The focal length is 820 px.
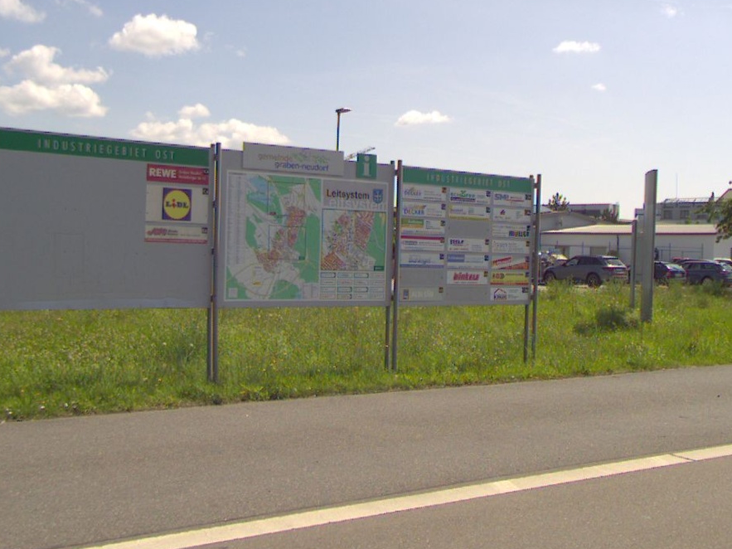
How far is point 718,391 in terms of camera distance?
402 inches

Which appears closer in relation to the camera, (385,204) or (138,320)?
(385,204)

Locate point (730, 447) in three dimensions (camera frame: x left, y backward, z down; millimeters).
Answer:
(-3034, -7035, 1386)

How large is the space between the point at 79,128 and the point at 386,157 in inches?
159

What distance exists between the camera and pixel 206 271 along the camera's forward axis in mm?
9434

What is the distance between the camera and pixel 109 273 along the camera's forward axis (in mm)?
8828

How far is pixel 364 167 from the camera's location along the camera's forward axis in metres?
10.6

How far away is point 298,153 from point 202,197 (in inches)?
56.6

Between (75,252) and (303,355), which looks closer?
(75,252)

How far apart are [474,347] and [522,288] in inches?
54.6

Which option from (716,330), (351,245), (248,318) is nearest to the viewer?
(351,245)

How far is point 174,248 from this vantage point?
30.3ft

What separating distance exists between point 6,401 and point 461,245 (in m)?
6.37

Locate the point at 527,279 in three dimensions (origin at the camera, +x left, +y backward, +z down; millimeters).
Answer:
(-2378, -12297, 72)

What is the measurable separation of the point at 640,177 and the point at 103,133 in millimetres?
11469

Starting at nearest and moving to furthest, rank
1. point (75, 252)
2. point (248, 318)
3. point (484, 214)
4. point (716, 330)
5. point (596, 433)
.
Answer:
1. point (596, 433)
2. point (75, 252)
3. point (484, 214)
4. point (248, 318)
5. point (716, 330)

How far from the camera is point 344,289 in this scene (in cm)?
1052

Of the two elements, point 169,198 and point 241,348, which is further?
point 241,348

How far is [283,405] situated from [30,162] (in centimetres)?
356

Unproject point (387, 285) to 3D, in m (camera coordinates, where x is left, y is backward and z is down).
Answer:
(-0.27, -10.87, 0.14)

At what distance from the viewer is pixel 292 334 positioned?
1184 cm

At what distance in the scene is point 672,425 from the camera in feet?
26.2

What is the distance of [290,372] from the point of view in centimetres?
963
